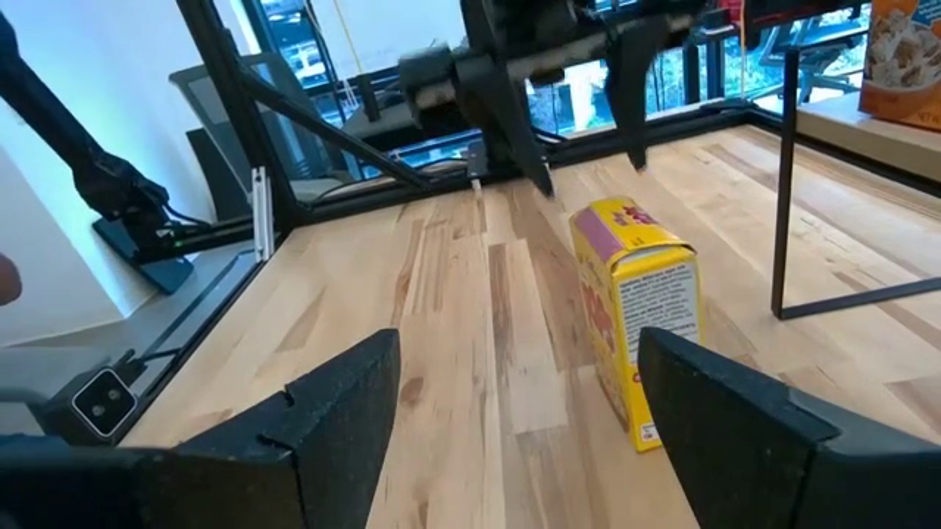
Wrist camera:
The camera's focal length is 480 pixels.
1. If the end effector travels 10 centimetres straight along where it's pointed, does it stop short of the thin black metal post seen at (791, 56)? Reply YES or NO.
YES
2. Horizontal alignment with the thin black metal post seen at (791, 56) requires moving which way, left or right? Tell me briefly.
Right.
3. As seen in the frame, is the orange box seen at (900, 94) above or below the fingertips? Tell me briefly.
The orange box seen at (900, 94) appears above the fingertips in the frame.
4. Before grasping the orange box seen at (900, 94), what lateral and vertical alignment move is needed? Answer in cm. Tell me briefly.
About 17.6 centimetres right and 5.3 centimetres up.
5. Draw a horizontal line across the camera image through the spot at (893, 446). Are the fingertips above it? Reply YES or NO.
YES.
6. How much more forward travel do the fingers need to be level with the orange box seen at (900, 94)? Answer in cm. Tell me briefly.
12.8 centimetres forward.
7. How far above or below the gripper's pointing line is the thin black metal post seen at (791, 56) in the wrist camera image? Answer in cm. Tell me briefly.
7.2 centimetres up in the tool frame.
